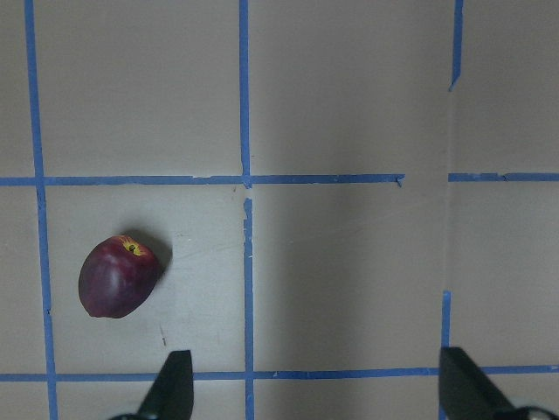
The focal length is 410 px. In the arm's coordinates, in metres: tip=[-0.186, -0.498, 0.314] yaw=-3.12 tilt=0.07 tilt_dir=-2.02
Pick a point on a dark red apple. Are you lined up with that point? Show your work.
Dark red apple: at (118, 276)
Going straight down, the gripper lands at: (286, 245)
Offset right in the image ≈ -0.174 m
Offset up in the image ≈ -0.019 m
Image right, in the arm's axes = (cos(yaw), sin(yaw)) = (cos(-3.12), sin(-3.12)) = (-1.000, -0.022)
Image up, in the arm's axes = (-sin(yaw), cos(yaw)) = (0.022, -1.000)
Move = offset right × image right + offset up × image up = -0.174 × (-1.000, -0.022) + (-0.019) × (0.022, -1.000) = (0.174, 0.023) m
Target = tip + move = (-0.186, -0.498) + (0.174, 0.023) = (-0.012, -0.475) m
Distance to move = √(0.174² + 0.023²) = 0.176 m
Lined up (within 0.02 m)? 0.176 ≥ 0.02, so no
